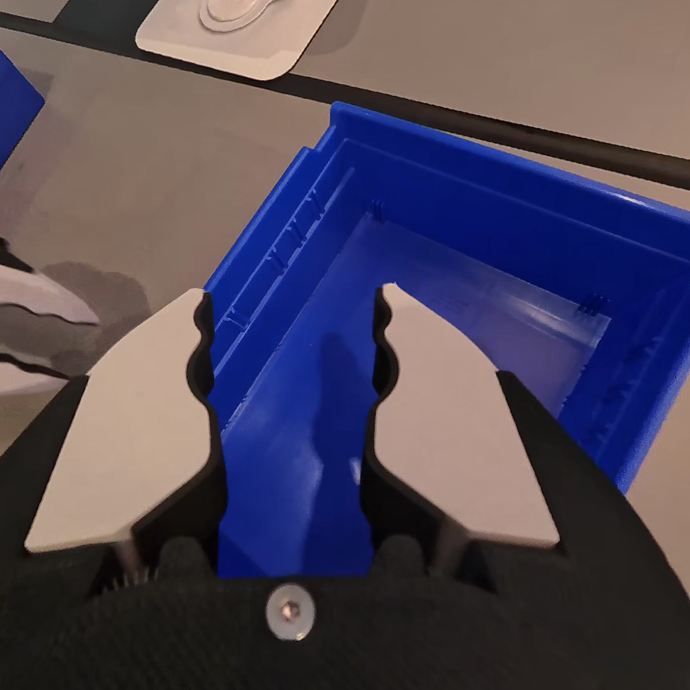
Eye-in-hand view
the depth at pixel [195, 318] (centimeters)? ~10.7 cm
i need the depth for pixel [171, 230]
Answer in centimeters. ~37.6 cm
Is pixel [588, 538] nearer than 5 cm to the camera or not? no
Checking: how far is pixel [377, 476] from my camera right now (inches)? ~2.9 in
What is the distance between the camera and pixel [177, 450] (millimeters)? ~74 mm
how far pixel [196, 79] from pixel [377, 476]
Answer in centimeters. ~49.0 cm
